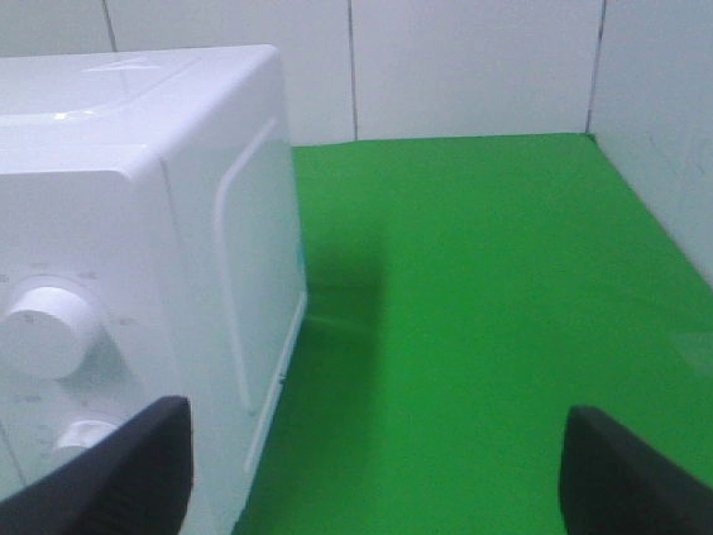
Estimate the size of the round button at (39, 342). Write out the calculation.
Physical size ~ 3.9 cm
Edge pixels: (19, 369), (75, 294)
Size in the image = sqrt((75 - 19)**2 + (369 - 294)**2) = 94 px
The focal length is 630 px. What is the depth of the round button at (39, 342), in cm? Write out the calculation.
Depth = focal length * physical size / size in the image = 630 * 3.9 / 94 = 26.1 cm
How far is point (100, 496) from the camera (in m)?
0.081
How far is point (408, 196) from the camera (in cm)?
84.7
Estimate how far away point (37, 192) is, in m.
0.249
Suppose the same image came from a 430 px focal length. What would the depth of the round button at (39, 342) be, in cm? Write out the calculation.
Depth = focal length * physical size / size in the image = 430 * 3.9 / 94 = 17.8 cm
